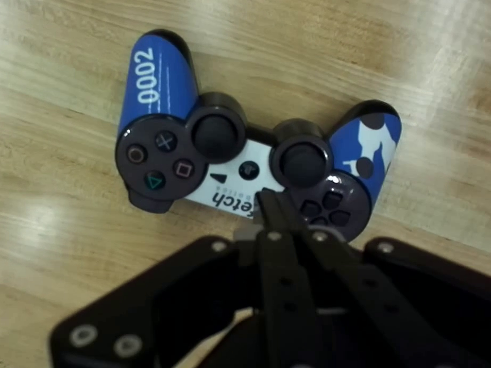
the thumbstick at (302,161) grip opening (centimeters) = 2.0
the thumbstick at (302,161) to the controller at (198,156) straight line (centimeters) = 5.1
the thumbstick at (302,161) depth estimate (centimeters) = 19.0
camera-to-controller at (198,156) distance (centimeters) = 19.7
